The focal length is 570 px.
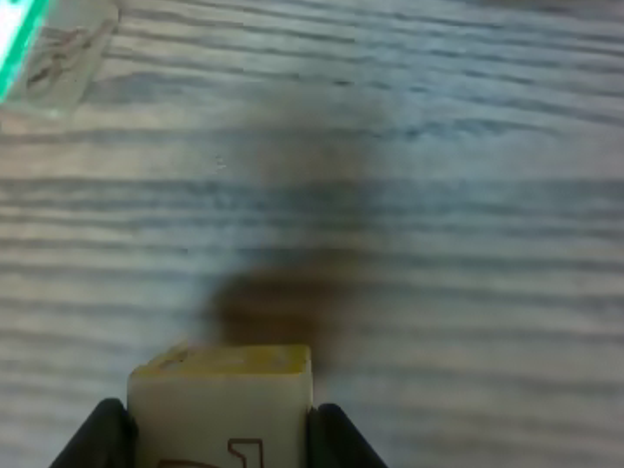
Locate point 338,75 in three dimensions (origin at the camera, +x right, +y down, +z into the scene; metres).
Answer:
(0.006, -0.036, 0.130)

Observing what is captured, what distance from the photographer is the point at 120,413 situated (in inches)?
3.32

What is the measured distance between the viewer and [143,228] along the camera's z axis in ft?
0.437

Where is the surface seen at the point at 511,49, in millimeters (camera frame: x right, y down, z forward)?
(43, -40, 129)

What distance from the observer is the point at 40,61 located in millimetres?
105

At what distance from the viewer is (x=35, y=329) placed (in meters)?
0.136

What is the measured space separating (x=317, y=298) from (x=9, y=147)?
8.5 cm

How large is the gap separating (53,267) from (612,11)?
140 millimetres

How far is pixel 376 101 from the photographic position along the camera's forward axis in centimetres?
13.0

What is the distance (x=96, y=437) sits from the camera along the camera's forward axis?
0.076 meters

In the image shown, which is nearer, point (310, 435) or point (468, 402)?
point (310, 435)

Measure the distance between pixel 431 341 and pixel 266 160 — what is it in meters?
0.057

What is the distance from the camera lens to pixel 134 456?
0.083 m

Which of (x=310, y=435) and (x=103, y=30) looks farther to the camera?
(x=103, y=30)

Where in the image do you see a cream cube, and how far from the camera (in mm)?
[219, 388], 84 mm

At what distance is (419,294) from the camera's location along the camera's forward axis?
134mm

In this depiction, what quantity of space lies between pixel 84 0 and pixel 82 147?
3.6 centimetres

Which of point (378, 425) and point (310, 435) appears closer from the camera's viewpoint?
point (310, 435)
